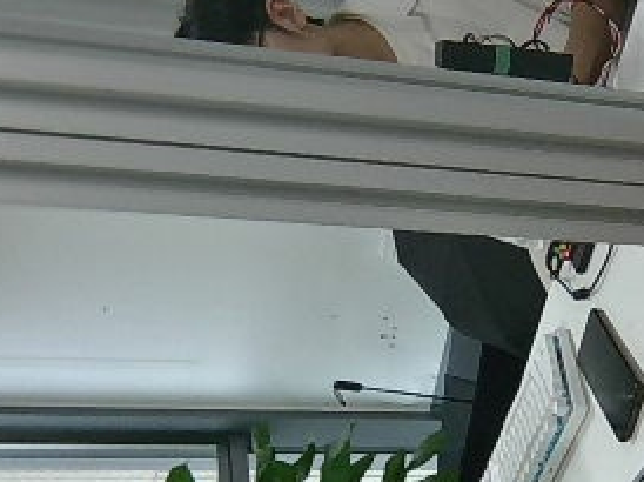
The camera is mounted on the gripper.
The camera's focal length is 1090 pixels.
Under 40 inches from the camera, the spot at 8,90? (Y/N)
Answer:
Y
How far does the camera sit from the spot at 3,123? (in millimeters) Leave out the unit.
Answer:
412
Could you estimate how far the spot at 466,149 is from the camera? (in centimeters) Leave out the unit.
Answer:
43.5
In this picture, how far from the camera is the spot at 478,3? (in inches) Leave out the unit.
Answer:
61.1
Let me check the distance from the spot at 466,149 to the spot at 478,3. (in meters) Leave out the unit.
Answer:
1.167
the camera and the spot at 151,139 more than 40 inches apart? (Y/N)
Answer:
N
